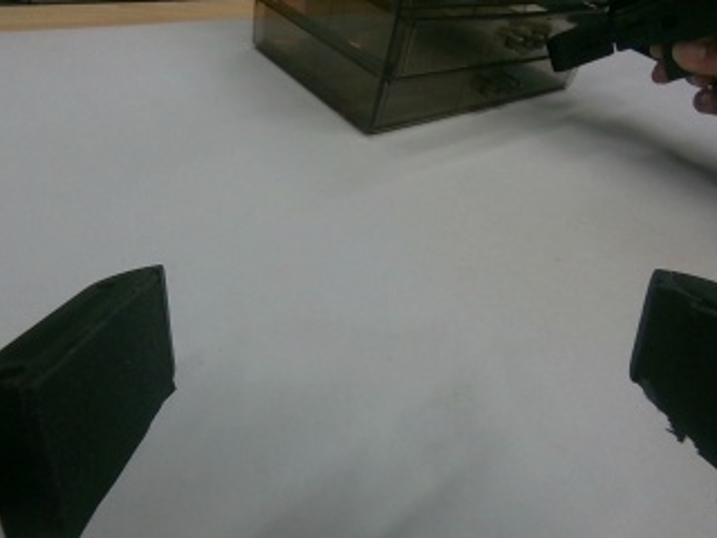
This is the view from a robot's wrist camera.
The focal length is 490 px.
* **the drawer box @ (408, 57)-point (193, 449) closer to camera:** point (193, 449)
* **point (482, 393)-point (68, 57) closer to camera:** point (482, 393)
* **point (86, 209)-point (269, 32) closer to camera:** point (86, 209)
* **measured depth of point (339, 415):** 157 mm
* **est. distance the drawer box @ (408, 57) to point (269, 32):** 112 mm
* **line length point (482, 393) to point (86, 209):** 173 mm
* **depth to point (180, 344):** 163 mm
